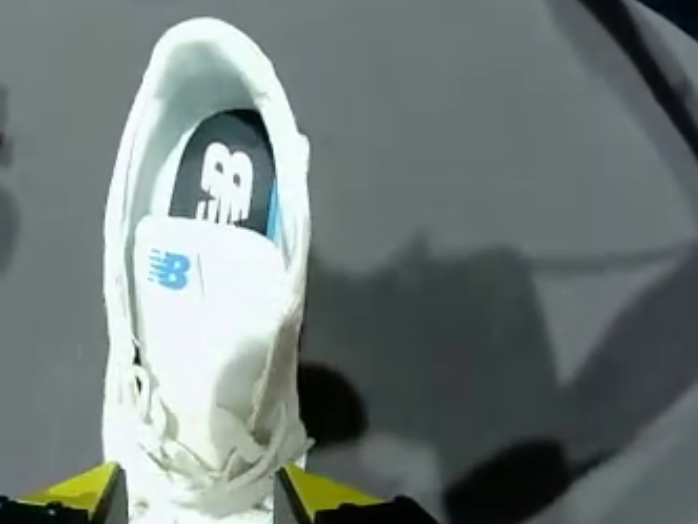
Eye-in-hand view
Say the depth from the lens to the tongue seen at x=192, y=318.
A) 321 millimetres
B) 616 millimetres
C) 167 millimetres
C
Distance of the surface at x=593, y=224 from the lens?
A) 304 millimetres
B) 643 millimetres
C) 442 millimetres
A
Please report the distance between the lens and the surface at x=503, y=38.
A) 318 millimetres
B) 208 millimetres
A
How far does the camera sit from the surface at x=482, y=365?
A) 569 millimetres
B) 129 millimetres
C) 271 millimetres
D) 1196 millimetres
C
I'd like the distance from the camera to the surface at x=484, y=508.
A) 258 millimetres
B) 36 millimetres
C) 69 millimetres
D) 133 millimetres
A
